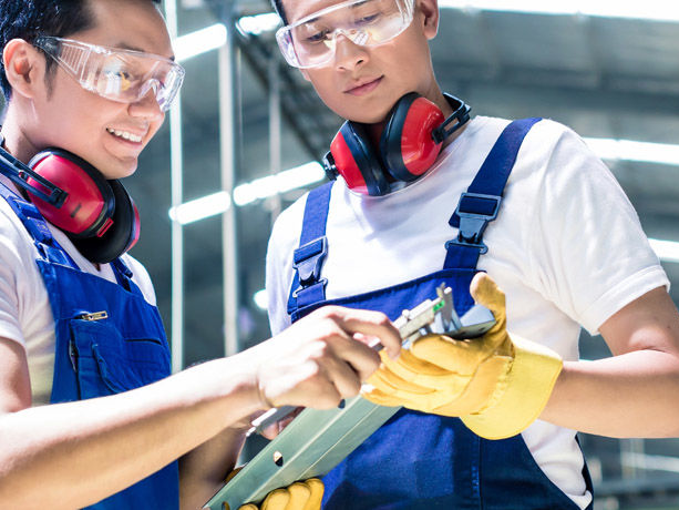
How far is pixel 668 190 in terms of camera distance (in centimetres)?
1488

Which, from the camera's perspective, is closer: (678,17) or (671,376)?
(671,376)

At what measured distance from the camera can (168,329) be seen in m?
14.6

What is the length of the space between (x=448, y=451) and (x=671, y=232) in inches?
554

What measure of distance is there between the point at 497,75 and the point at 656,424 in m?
11.2

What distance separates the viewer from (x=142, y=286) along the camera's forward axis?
2203 mm

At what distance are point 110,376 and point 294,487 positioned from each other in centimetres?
33

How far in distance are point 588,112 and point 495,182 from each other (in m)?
11.4

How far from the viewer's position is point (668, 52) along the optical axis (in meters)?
11.8

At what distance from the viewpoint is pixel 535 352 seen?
163 cm

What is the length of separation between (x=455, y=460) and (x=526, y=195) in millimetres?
443

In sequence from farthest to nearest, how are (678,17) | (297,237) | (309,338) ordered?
(678,17) → (297,237) → (309,338)

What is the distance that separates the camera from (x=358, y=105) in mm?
2210

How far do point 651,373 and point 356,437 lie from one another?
0.44m

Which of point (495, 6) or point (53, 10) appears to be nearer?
point (53, 10)

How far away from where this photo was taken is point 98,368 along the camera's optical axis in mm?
1776

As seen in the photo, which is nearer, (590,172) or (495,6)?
(590,172)

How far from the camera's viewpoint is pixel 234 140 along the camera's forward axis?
6912mm

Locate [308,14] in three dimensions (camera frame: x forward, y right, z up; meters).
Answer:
(2.23, -0.06, 0.45)

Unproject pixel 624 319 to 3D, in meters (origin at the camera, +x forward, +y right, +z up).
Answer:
(1.85, 0.43, -0.10)

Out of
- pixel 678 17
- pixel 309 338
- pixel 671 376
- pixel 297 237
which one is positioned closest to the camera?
pixel 309 338

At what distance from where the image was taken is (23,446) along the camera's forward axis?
140cm

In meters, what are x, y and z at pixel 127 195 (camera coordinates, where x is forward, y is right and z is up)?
(2.05, -0.37, 0.10)
